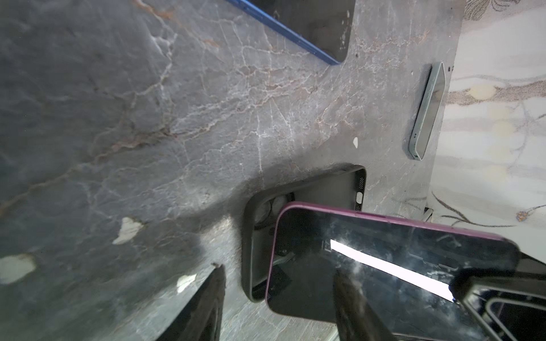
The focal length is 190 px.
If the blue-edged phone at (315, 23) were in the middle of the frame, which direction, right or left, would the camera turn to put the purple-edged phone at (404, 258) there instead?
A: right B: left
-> A
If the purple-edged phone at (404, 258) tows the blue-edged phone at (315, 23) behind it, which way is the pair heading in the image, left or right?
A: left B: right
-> B
